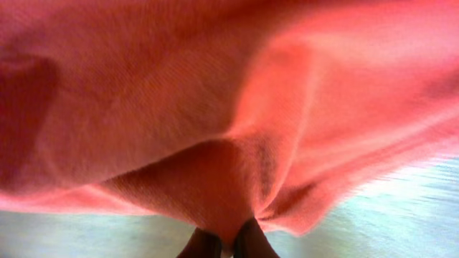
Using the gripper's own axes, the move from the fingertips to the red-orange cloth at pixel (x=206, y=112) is 7 millimeters left, 41 millimeters up and 7 millimeters forward.
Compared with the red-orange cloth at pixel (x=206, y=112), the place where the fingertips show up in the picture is lower.
